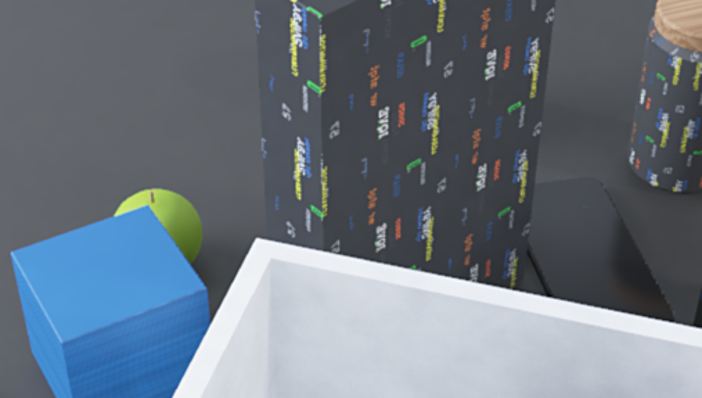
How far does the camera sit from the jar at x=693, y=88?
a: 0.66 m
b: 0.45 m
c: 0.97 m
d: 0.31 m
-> c
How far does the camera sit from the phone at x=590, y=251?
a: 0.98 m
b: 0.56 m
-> a
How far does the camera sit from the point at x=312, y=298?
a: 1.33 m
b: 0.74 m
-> b
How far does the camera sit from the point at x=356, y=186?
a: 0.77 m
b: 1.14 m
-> a
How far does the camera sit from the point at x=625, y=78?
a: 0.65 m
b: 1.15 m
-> b
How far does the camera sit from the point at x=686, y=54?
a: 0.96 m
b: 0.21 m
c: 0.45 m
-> a
